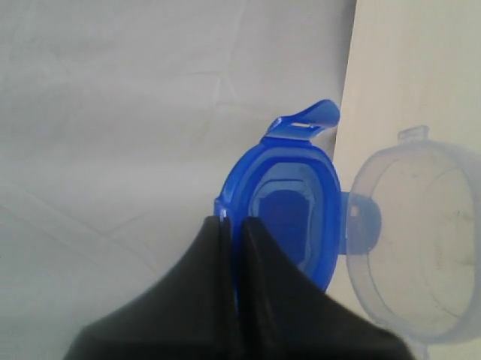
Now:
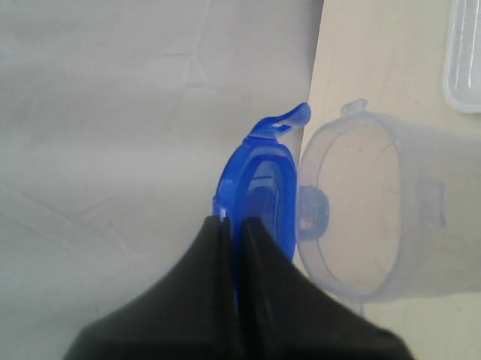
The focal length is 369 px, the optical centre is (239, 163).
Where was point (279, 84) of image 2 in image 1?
[309, 101]
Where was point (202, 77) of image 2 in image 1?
[232, 95]
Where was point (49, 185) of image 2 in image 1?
[83, 201]
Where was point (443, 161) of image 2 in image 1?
out of view
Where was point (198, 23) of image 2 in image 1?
[229, 42]
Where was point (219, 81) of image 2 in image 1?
[248, 98]
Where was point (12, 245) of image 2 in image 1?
[45, 260]
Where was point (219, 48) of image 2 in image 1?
[248, 66]
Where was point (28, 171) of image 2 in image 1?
[62, 187]
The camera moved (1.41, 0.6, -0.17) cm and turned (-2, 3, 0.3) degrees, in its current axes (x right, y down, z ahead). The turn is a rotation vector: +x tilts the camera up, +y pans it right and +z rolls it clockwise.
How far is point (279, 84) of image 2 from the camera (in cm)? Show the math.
Same point in image 1: (309, 101)
Lens distortion: small
With the camera's turn undone = (309, 101) rotated by (2, -3, -0.3) degrees = (289, 88)
Disparity in x = 289 - 279 = 10 px
Pixels from centre = 289 - 239 = 50 px
Depth = (focal length * move right - pixels from centre * move ahead) / disparity = (369 * 1.41 - 50 * (-0.17)) / 10 = (520.29 - (-8.5)) / 10 = 528.79 / 10 = 52.9 cm
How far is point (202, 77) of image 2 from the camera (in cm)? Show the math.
Same point in image 1: (232, 95)
Lens distortion: small
With the camera's turn undone = (232, 95) rotated by (2, -3, -0.3) degrees = (212, 81)
Disparity in x = 212 - 202 = 10 px
Pixels from centre = 212 - 239 = -27 px
Depth = (focal length * move right - pixels from centre * move ahead) / disparity = (369 * 1.41 - (-27) * (-0.17)) / 10 = (520.29 - 4.59) / 10 = 515.7 / 10 = 51.6 cm
